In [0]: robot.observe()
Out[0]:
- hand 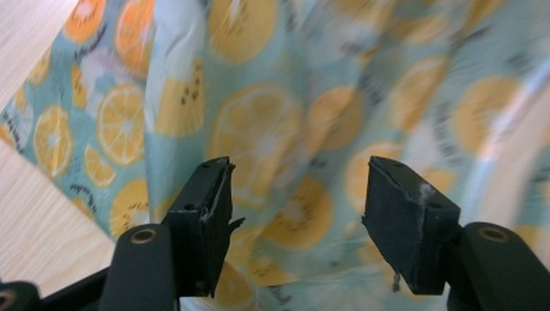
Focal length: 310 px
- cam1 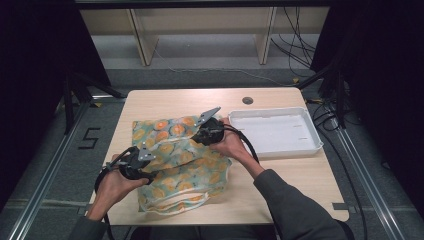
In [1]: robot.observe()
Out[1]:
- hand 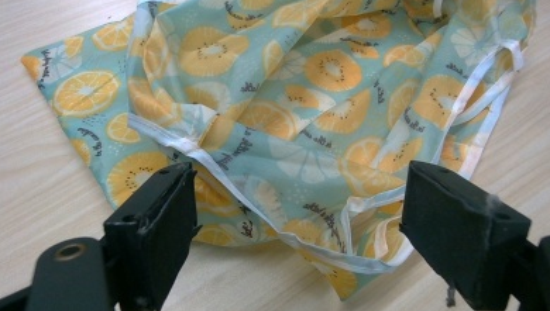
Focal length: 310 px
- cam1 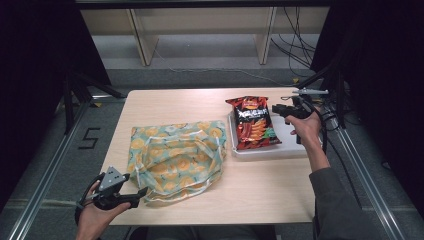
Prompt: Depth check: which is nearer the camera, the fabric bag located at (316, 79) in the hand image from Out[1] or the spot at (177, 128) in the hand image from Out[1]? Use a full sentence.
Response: Of the spot at (177, 128) in the hand image from Out[1] and the fabric bag located at (316, 79) in the hand image from Out[1], the one nearer the lens is the spot at (177, 128) in the hand image from Out[1].

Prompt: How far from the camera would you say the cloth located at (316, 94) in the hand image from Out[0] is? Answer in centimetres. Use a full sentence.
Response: In camera coordinates, the cloth located at (316, 94) in the hand image from Out[0] has a depth of 16.3 cm.

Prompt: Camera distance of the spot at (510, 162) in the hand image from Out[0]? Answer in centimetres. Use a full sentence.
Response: As far as I can tell, the spot at (510, 162) in the hand image from Out[0] is 15.7 cm from the camera.

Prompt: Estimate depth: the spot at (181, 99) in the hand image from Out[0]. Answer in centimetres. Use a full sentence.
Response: The distance from the camera to the spot at (181, 99) in the hand image from Out[0] is 8.6 cm.

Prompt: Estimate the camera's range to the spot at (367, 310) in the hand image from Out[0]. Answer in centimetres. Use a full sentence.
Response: The spot at (367, 310) in the hand image from Out[0] sits 16.5 cm from the camera.

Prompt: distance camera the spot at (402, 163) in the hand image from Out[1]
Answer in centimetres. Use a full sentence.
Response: The distance between the lens and the spot at (402, 163) in the hand image from Out[1] is 19.0 cm.

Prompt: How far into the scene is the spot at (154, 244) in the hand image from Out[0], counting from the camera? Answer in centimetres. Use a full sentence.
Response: Measured from the camera, the spot at (154, 244) in the hand image from Out[0] is 6.4 cm away.

